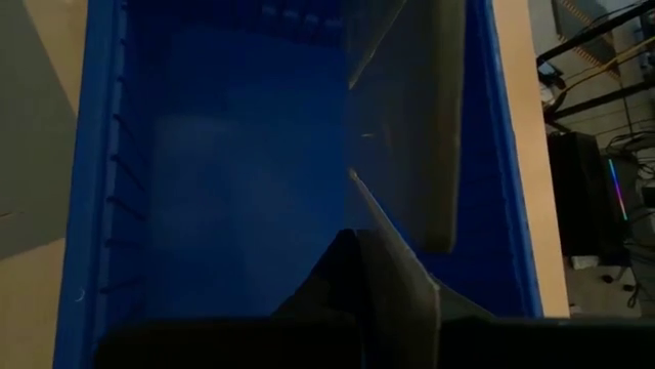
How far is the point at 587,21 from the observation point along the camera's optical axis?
312.3 centimetres

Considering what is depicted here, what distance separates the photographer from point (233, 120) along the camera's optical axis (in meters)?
0.457

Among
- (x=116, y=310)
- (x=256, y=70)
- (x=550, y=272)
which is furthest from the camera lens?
(x=550, y=272)

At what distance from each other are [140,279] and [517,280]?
41.4cm

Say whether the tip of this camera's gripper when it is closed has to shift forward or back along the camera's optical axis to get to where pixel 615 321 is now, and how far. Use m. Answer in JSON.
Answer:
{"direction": "back", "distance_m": 0.073}

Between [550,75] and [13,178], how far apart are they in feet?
9.023

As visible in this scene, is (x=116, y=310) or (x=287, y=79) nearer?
(x=116, y=310)

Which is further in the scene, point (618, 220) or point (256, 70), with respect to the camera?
point (618, 220)

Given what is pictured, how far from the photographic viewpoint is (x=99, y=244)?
232 millimetres

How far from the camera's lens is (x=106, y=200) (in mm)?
241

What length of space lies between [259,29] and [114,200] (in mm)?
343

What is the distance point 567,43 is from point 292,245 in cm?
278.3

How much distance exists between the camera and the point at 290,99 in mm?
492

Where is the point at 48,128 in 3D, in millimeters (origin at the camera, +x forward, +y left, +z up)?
(375, 322, 66)

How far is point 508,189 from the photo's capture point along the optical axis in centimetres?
38.7

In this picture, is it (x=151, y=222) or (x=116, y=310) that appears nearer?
(x=116, y=310)

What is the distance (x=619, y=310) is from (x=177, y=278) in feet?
10.997

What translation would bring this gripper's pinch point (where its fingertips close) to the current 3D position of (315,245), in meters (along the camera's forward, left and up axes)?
(0.349, 0.030, -0.062)

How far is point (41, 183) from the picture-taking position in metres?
0.364

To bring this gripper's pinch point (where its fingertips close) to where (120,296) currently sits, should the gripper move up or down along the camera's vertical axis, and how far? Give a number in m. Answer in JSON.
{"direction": "down", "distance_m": 0.069}

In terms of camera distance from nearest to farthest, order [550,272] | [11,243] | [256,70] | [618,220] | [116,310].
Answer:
[116,310] < [11,243] < [256,70] < [550,272] < [618,220]

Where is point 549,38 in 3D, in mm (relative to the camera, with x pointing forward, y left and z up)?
(2810, -1867, 1264)

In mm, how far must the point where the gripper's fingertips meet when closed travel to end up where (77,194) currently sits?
220

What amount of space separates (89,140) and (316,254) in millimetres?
295

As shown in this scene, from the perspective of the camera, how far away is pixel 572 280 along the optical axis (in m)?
2.310

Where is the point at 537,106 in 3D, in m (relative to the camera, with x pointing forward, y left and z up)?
(0.938, -0.589, 0.229)

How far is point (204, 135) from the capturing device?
0.440 metres
